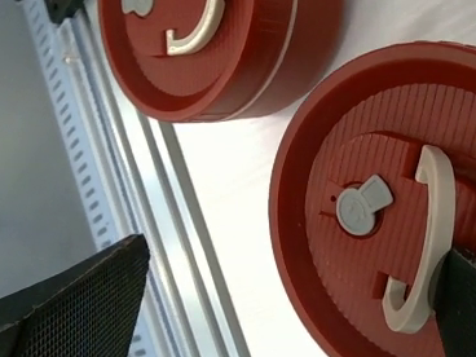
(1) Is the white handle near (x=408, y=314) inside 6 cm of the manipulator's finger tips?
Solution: Yes.
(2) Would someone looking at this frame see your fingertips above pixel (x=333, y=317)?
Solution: Yes.
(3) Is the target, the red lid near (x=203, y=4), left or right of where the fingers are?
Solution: Going by the photo, left.
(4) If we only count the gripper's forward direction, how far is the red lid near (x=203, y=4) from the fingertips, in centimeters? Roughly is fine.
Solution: About 11 cm along the axis.
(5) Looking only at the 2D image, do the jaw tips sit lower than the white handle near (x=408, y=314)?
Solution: No.
